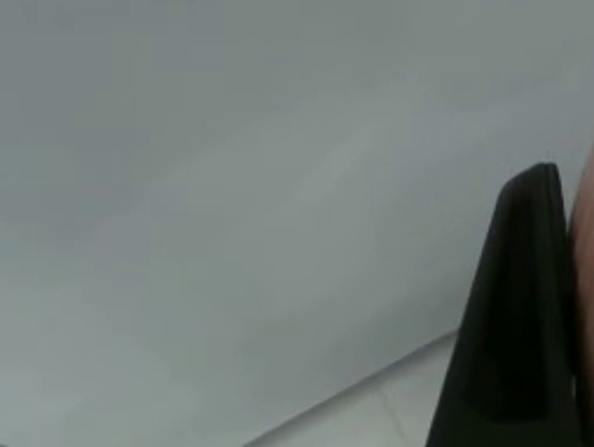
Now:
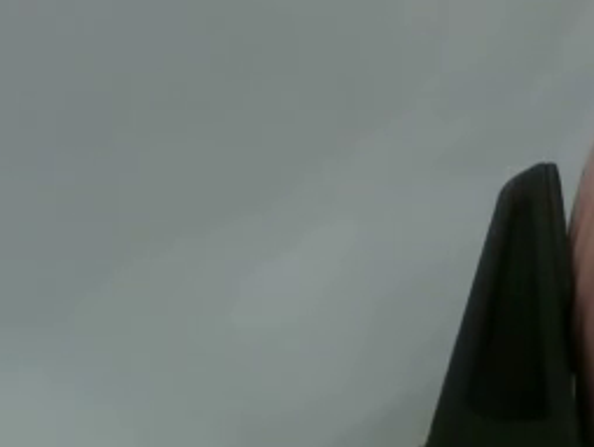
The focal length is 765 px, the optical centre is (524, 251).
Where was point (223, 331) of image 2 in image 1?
[225, 215]
